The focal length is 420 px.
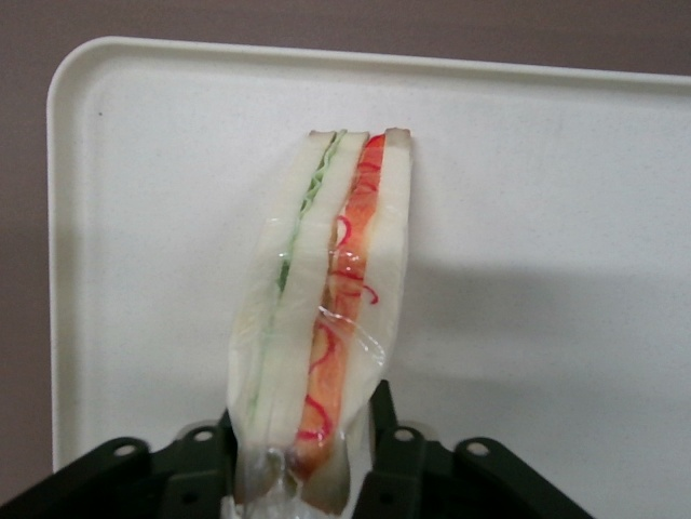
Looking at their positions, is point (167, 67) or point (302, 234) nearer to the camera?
point (302, 234)

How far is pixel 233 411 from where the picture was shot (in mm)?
117

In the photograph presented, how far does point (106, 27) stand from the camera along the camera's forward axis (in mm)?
197

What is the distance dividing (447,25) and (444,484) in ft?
0.59

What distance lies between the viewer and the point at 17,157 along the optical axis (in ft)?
0.69

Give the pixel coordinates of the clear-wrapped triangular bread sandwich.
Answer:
[325, 314]

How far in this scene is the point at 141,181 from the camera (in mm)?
204

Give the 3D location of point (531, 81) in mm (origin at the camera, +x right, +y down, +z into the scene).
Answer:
(80, -80, 181)

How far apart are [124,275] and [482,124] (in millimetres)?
188

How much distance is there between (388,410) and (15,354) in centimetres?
21.5

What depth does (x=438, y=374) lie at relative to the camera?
0.672 feet

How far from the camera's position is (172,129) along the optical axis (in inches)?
7.83

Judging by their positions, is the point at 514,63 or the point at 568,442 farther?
the point at 568,442

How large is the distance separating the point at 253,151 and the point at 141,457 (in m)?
0.14

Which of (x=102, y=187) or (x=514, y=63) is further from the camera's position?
(x=102, y=187)

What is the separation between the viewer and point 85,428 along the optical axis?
22.7 cm

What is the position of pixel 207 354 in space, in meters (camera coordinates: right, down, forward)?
(-0.072, 0.046, 0.214)

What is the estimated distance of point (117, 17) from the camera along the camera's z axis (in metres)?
0.20
